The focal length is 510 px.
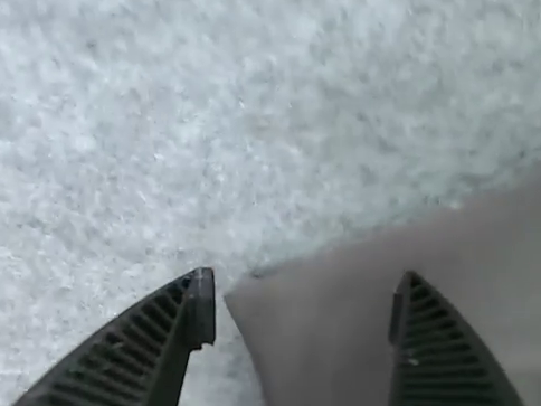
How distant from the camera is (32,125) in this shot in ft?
0.549

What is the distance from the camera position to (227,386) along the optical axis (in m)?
0.211

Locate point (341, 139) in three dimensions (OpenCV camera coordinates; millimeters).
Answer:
(26, -23, 186)

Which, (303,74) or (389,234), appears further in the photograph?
(389,234)

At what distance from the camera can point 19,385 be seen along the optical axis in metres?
0.197

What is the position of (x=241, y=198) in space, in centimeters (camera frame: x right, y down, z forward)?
(-1.0, -0.2, 18.6)

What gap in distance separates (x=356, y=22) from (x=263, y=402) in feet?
0.504

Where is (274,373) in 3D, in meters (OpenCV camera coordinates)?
(0.001, 0.067, 0.206)

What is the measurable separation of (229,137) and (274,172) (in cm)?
2.1

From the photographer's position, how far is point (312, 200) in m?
0.191

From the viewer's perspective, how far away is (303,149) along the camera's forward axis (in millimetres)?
185

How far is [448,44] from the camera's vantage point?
0.183 metres

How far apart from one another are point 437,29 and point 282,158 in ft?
0.228

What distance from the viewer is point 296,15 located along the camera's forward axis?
0.171 m

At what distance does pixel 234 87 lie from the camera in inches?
6.87

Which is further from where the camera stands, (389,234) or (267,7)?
(389,234)

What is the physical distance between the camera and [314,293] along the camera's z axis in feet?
0.655

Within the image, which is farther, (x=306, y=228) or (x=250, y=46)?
(x=306, y=228)

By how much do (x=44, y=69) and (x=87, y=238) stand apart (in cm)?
6.1

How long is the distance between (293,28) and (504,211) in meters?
0.107

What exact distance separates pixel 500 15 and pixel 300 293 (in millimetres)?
123
